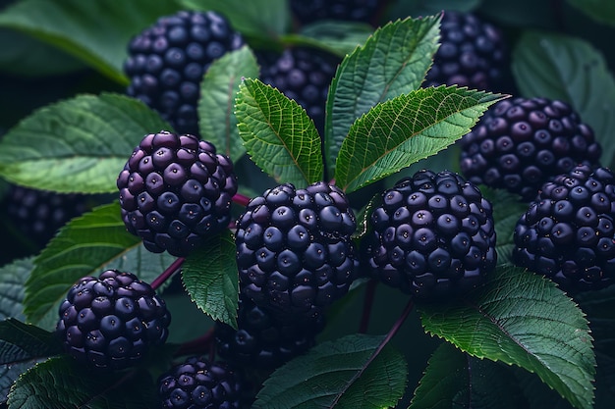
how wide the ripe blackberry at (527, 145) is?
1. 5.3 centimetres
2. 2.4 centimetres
2

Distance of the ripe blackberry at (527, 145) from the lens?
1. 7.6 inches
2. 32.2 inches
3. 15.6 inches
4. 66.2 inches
1

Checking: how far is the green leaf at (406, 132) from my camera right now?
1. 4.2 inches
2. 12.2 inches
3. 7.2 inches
3

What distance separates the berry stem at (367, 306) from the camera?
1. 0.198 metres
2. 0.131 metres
1

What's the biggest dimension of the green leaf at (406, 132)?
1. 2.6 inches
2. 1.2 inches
2

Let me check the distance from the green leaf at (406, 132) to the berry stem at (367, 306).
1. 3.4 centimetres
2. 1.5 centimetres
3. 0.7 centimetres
1

